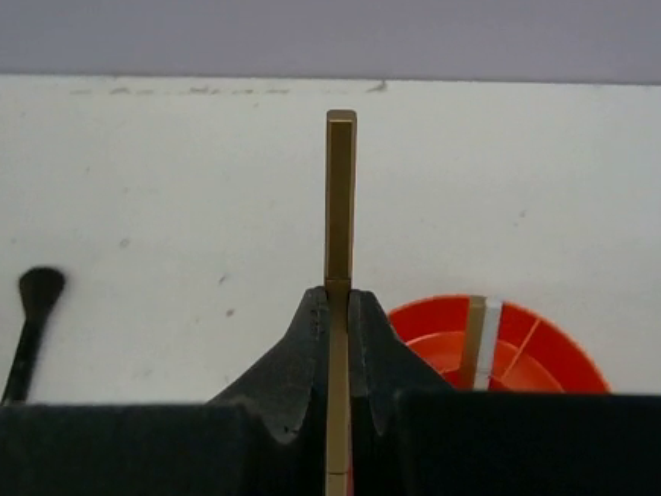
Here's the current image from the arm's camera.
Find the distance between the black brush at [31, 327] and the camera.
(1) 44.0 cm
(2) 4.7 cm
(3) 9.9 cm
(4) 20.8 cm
1
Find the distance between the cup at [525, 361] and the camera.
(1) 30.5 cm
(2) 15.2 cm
1
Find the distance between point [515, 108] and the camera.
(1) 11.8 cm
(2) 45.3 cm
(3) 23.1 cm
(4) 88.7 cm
2
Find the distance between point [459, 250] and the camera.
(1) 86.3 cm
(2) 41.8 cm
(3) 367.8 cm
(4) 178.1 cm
2
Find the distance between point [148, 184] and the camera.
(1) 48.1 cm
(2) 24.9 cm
1
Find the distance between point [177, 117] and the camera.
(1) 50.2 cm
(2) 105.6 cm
1
